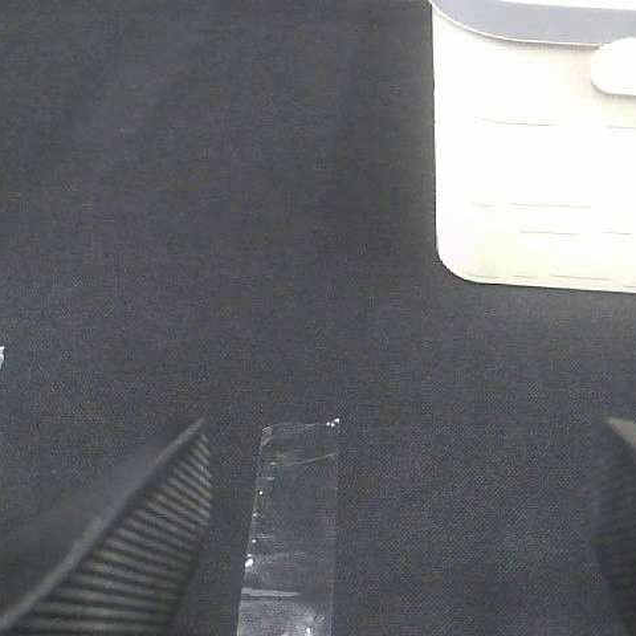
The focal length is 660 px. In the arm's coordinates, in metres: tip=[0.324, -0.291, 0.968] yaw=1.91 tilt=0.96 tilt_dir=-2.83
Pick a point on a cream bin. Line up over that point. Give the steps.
Cream bin: pixel (612, 159)
Going straight down, the gripper lands: below the picture
Error right in the picture ≈ 0.115 m
Error up in the picture ≈ 0.200 m
Picture right, in the arm's axes = (cos(yaw), sin(yaw)) = (cos(1.91), sin(1.91)) = (-0.333, 0.943)
Picture up, in the arm's axes = (-sin(yaw), cos(yaw)) = (-0.943, -0.333)
Move = error right × picture right + error up × picture up = 0.115 × (-0.333, 0.943) + 0.200 × (-0.943, -0.333) = (-0.227, 0.042) m
New position = tip + move = (0.324, -0.291) + (-0.227, 0.042) = (0.097, -0.249) m
Distance to move = √((-0.227)² + 0.042²) = 0.231 m
Lined up already (within 0.02 m)? 0.231 ≥ 0.02, so no
